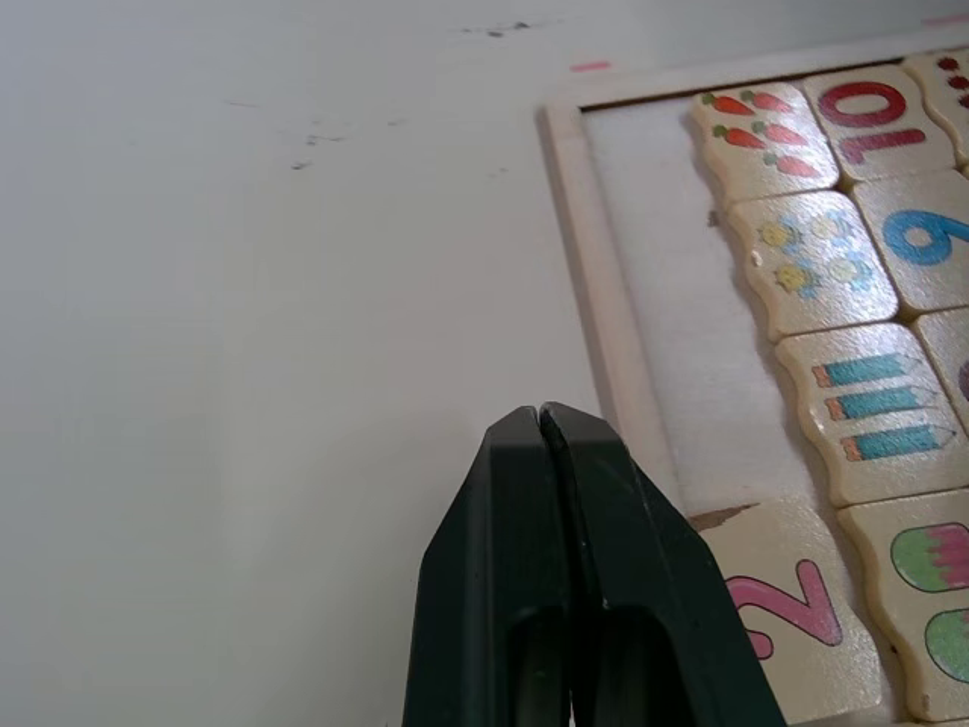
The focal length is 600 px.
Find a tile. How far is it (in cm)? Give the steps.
Location: (880, 420)
Edges: (849, 328), (905, 495)
Apparent size = sqrt((905 - 849)^2 + (495 - 328)^2) = 176 px
Physical size ≈ 3.6 cm
Distance = focal length * physical size / apparent size = 600 * 3.6 / 176 = 12.3 cm
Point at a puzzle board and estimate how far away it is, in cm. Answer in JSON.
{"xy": [698, 393], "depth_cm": 12.9}
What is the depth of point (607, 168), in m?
0.156
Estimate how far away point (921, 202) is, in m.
0.139
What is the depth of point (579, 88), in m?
0.171
